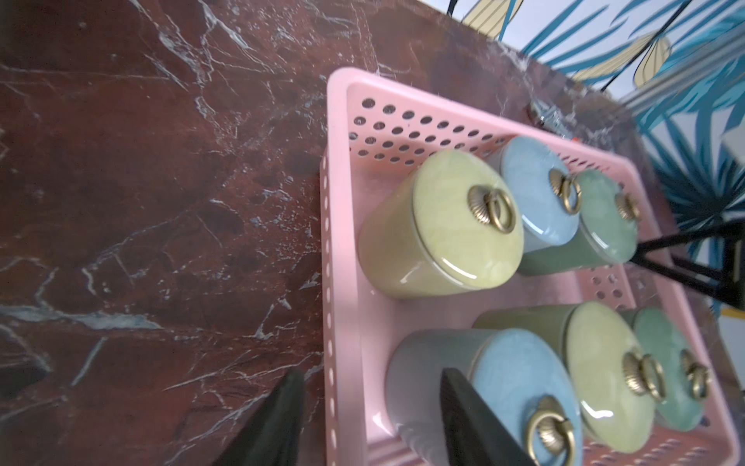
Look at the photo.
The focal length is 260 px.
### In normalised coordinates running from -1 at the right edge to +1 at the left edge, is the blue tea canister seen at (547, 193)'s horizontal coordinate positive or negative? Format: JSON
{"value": "negative"}

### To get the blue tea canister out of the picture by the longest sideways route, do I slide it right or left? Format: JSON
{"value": "left"}

